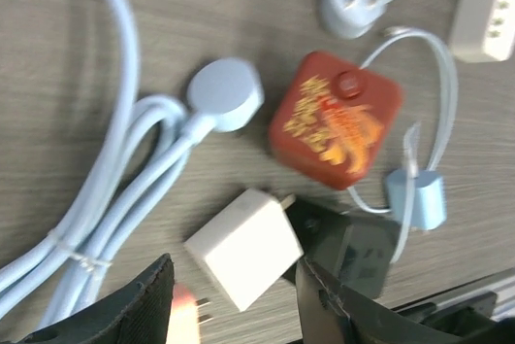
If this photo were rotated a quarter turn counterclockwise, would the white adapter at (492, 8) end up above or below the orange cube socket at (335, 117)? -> Above.
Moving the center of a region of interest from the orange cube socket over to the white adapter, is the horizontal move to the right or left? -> Right.
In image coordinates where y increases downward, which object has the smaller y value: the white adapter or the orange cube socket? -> The white adapter.
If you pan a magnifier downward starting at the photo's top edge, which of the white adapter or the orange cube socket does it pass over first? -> The white adapter.
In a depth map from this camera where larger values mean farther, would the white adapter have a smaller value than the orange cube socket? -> No.
